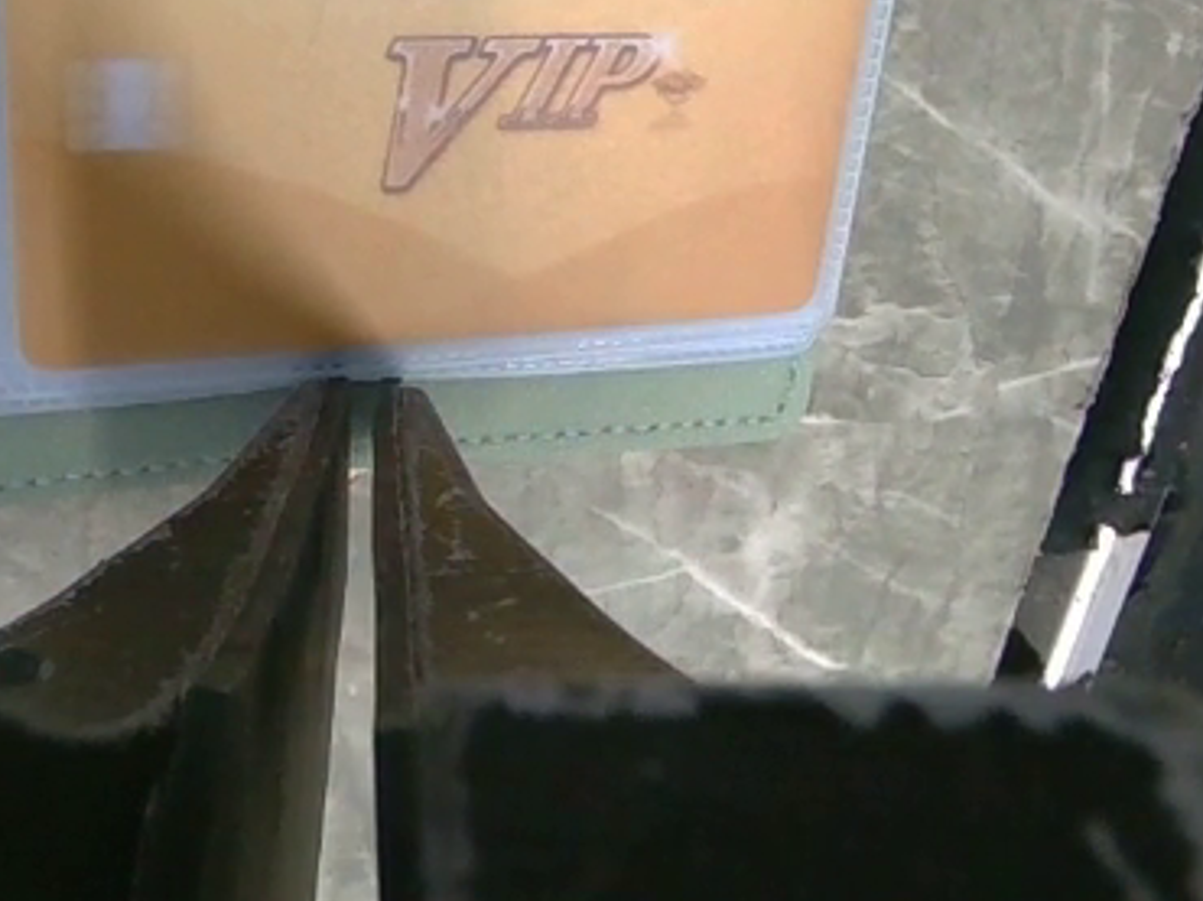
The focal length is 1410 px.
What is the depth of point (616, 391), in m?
0.162
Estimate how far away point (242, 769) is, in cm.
7.2
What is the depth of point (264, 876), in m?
0.085
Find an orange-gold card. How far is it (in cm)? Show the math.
Pixel: (437, 43)
Endpoints: (4, 74), (856, 74)
Apparent size = 856 − 4 = 852 px
Real size ≈ 8.5 cm
Distance from the camera = focal length × real size / apparent size = 1410 × 8.5 / 852 = 14.1 cm
